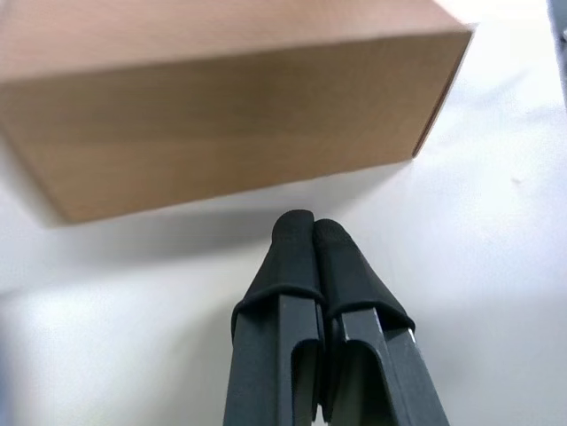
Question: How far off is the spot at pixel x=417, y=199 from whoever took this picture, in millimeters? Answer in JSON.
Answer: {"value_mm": 127}

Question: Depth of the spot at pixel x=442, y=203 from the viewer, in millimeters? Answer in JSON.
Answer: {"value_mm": 126}

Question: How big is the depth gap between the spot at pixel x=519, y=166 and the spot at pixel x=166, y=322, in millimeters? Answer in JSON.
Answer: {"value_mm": 44}

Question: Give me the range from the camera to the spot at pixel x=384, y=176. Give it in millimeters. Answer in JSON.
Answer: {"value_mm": 131}

